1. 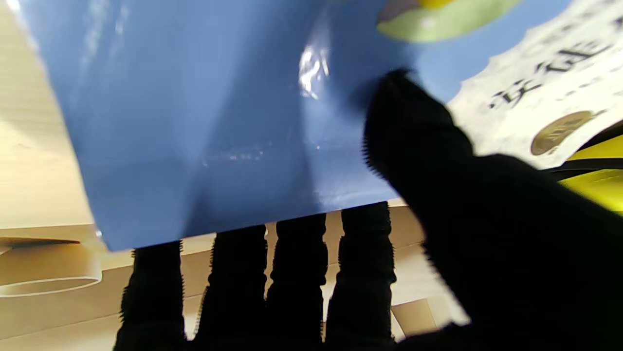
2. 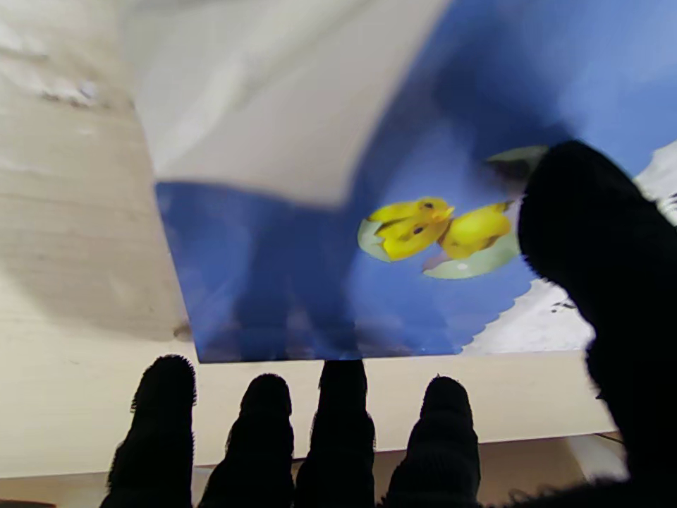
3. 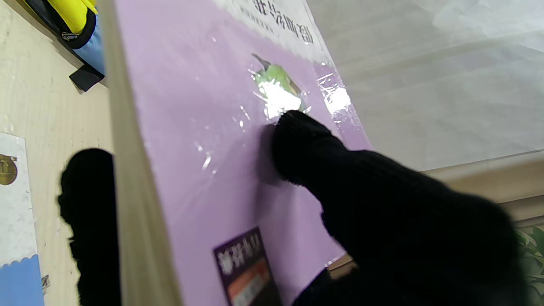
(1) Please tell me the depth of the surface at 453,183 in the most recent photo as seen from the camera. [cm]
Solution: The depth is 43.3 centimetres.
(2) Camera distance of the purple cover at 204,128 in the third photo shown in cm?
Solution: Close to 8.3 centimetres.
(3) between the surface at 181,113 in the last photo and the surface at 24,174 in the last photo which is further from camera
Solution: Farther: the surface at 24,174 in the last photo
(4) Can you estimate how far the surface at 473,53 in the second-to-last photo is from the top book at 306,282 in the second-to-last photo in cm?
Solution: 7.9 centimetres or so.
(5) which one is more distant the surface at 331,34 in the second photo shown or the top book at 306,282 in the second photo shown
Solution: The top book at 306,282 in the second photo shown sits farther back.
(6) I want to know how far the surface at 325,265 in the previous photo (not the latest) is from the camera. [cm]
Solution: Estimated at 11.8 centimetres.
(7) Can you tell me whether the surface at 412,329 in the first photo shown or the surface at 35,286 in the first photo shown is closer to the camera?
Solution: Should be the surface at 35,286 in the first photo shown.
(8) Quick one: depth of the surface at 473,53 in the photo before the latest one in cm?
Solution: Its depth is about 7.2 centimetres.
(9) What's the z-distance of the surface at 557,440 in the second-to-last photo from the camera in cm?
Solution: About 54.8 centimetres.
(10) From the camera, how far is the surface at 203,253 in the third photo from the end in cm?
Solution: It's about 41.7 centimetres away.
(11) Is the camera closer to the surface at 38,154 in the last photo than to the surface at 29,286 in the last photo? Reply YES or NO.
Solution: NO
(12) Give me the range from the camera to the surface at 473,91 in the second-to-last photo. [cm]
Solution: I'd estimate 7.8 centimetres.
